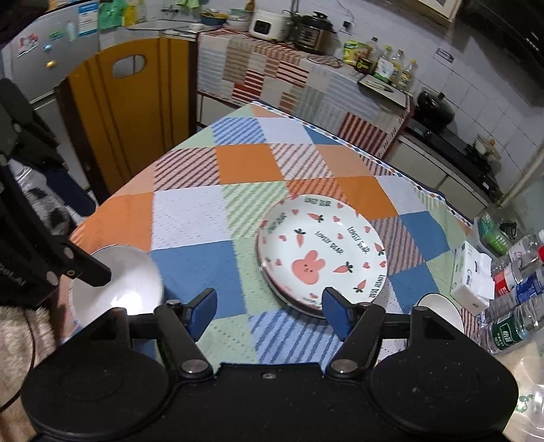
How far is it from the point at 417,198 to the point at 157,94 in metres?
0.725

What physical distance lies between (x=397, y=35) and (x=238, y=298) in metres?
1.684

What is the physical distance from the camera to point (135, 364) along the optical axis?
5.2cm

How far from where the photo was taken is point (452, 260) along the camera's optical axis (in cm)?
46.3

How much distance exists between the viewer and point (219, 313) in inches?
12.26

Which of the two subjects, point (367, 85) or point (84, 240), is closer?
point (84, 240)

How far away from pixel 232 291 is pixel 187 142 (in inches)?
13.60

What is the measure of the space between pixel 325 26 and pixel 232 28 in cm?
64.2

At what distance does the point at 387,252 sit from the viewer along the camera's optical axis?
0.433 meters

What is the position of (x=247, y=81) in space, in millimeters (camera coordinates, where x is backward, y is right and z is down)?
(-1317, -135, -926)

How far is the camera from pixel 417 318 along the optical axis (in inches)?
3.20

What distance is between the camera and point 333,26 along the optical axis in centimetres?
116.9

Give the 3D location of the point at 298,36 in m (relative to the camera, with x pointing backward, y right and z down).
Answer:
(-1.175, 0.169, -1.192)

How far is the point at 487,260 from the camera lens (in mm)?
410

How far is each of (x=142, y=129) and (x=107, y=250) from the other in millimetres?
454

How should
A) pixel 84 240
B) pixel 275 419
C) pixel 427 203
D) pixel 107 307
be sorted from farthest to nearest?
pixel 427 203, pixel 84 240, pixel 107 307, pixel 275 419

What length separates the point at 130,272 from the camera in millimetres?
289

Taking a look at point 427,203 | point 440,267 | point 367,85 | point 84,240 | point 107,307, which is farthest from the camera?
point 367,85

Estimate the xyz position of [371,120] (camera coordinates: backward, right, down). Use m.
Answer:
(-1.153, 0.529, -0.604)

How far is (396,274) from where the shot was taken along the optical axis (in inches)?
16.10

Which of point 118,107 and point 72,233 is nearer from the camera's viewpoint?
point 72,233

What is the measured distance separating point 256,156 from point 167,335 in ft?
1.590
